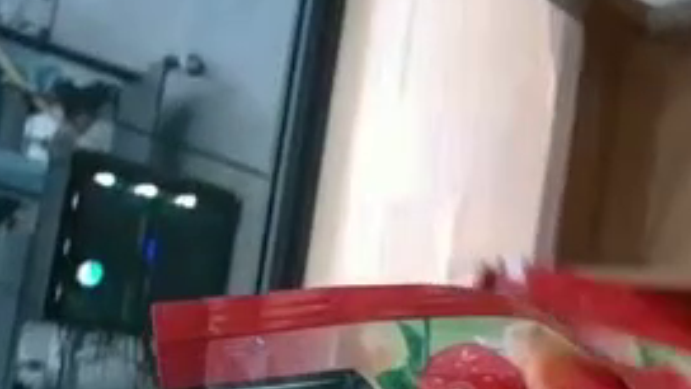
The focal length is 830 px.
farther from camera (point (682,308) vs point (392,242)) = point (392,242)
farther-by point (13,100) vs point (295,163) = 232.3 cm
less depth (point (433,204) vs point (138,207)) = point (433,204)
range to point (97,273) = 223.1 cm
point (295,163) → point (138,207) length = 193.6 cm
